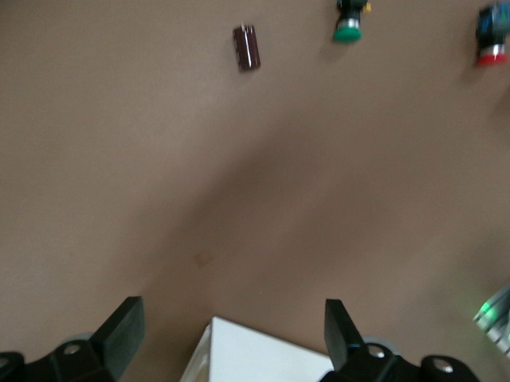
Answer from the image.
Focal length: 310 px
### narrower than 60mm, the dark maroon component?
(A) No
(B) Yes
B

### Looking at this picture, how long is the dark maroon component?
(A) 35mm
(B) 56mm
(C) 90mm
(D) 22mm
B

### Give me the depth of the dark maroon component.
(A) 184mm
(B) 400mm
B

